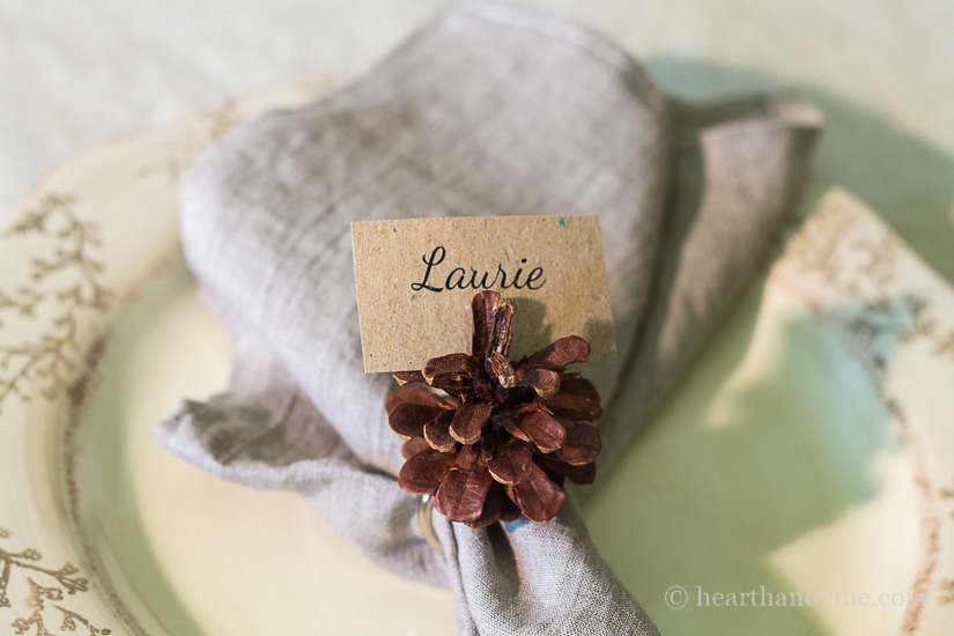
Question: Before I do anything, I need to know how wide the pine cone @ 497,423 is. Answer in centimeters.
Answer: 5.7 centimeters, roughly.

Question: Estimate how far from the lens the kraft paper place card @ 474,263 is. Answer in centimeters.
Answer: 29.7 centimeters or so.

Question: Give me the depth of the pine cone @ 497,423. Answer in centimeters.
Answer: Depth: 28.7 centimeters.

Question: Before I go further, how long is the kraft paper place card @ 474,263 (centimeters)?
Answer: Probably 6.3 centimeters.

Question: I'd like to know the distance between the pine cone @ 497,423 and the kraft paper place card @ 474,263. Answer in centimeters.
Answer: That's roughly 4.2 centimeters.

